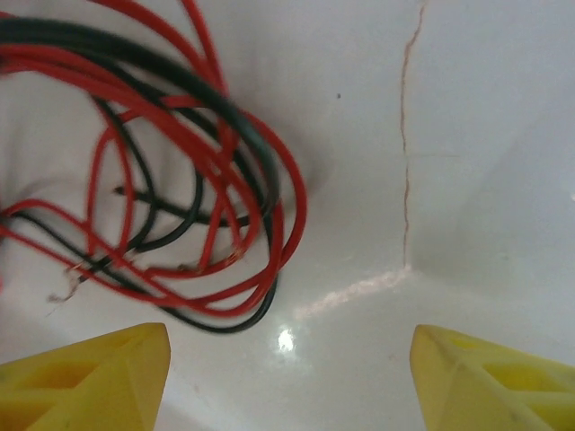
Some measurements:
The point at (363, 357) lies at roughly 12.9 centimeters from the camera.
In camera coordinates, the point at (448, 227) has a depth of 10.0 centimeters.
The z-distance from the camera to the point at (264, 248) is 12.3 centimeters.
